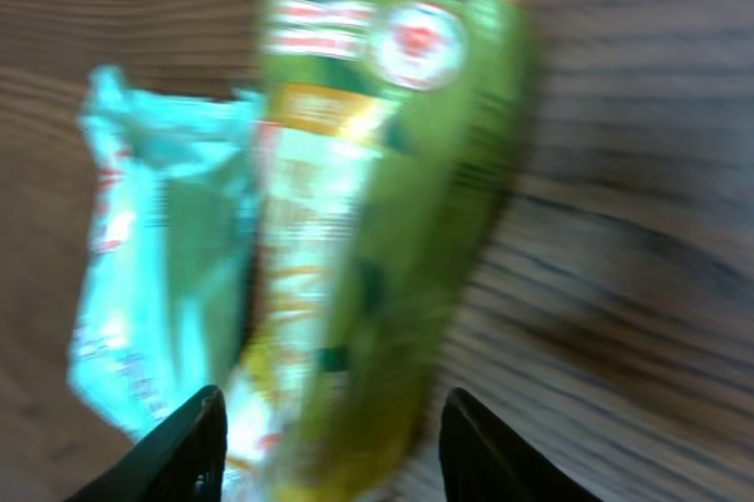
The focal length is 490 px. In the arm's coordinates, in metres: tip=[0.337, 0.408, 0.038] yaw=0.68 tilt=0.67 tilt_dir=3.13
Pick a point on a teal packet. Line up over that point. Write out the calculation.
Teal packet: at (161, 312)
Going straight down, the gripper lands at: (351, 401)
Error right in the picture ≈ -0.065 m
Error up in the picture ≈ 0.012 m
Picture right, in the arm's axes = (cos(yaw), sin(yaw)) = (cos(0.68), sin(0.68)) = (0.778, 0.629)
Picture up, in the arm's axes = (-sin(yaw), cos(yaw)) = (-0.629, 0.778)
Move = error right × picture right + error up × picture up = -0.065 × (0.778, 0.629) + 0.012 × (-0.629, 0.778) = (-0.058, -0.032) m
Goal = tip + move = (0.337, 0.408) + (-0.058, -0.032) = (0.279, 0.376) m
Length of the move = √((-0.058)² + (-0.032)²) = 0.066 m
Lined up to begin with (within 0.02 m)? 0.066 ≥ 0.02, so no
